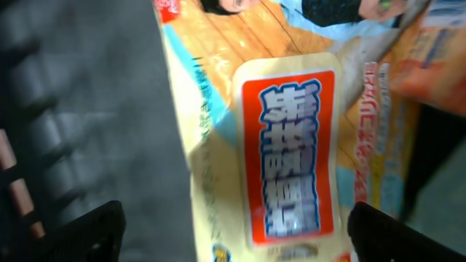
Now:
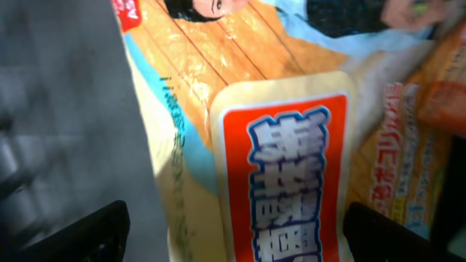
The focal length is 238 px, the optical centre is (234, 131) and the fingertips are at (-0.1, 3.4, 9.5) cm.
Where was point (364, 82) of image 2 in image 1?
[347, 61]
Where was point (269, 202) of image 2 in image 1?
[275, 156]
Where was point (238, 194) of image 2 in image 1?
[251, 149]
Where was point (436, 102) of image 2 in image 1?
[402, 76]
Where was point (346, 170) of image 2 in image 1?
[335, 131]
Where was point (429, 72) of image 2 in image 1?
[397, 53]
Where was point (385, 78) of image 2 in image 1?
[363, 58]
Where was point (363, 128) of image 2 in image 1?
[347, 97]
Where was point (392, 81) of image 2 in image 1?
[368, 61]
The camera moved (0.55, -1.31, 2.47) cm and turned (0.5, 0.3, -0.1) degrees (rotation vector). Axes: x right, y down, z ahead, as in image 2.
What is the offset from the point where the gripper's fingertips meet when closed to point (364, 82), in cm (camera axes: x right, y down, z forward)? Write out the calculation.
Same point in image 1: (347, 61)
Lens distortion: small
Corrected for the turn = (347, 61) rotated by (-0.5, -0.3, 0.1) degrees = (345, 64)
Parallax in x = 345 - 364 = -19 px
Pixels from centre = 345 - 234 = 111 px
Depth = (focal length × move right - pixels from centre × move ahead) / parallax = (238 × 0.55 - 111 × 2.47) / (-19) = (130.9 - 274.17) / (-19) = -143.27 / (-19) = 7.5 cm
Right of the camera = (x - centre x) × depth / focal length = (364 - 234) × 7.5 / 238 = 4.1 cm
Down from the camera = (y - centre y) × depth / focal length = (82 - 131) × 7.5 / 238 = -1.5 cm
From the fingertips = (right, down, depth) - fingertips = (4.1, -1.5, 7.5) - (-0.1, 3.4, 9.5) = (4.2, -4.9, -2.0) cm
Between the fingers? no
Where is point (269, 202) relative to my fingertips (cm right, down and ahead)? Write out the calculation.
Same point in image 1: (275, 156)
Lens distortion: small
Corrected for the turn = (275, 156) rotated by (-0.5, -0.3, 0.1) degrees = (274, 158)
Parallax in y = 158 - 202 = -44 px
Pixels from centre = 158 - 131 = 27 px
Depth = (focal length × move down - pixels from centre × move ahead) / parallax = (238 × (-1.31) - 27 × 2.47) / (-44) = (-311.78 - 66.69) / (-44) = -378.47 / (-44) = 8.6 cm
Right of the camera = (x - centre x) × depth / focal length = (269 - 234) × 8.6 / 238 = 1.3 cm
Down from the camera = (y - centre y) × depth / focal length = (202 - 131) × 8.6 / 238 = 2.6 cm
From the fingertips = (right, down, depth) - fingertips = (1.3, 2.6, 8.6) - (-0.1, 3.4, 9.5) = (1.4, -0.8, -0.9) cm
Between the fingers? maybe
